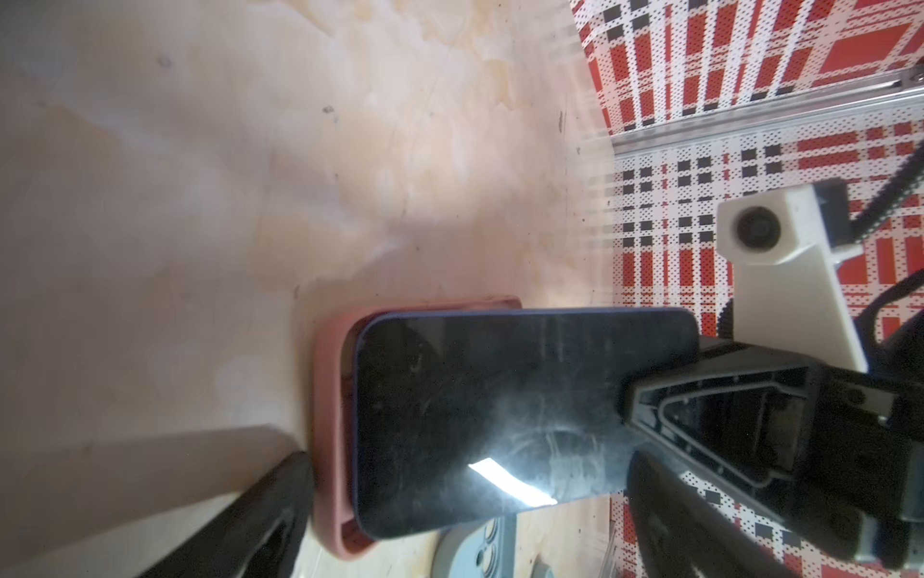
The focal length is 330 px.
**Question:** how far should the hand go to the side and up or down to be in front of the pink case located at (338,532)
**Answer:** 39 millimeters left; 19 millimeters down

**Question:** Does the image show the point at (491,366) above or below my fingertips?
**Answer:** above

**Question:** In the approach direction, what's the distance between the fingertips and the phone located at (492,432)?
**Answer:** about 20 millimeters

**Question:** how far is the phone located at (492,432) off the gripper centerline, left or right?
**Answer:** 9 millimeters right

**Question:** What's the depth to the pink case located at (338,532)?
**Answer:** about 98 millimeters

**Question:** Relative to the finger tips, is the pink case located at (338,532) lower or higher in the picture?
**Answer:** lower

